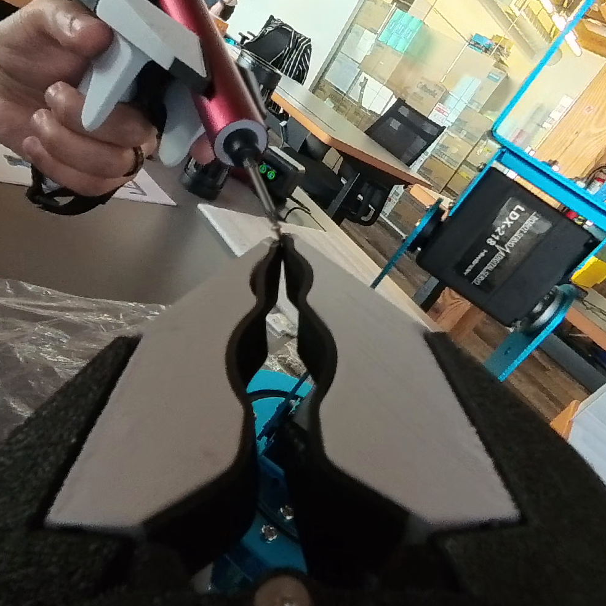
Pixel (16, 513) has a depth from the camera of 64 mm.
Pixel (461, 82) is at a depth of 4582 mm.
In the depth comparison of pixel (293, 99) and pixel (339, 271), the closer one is pixel (339, 271).
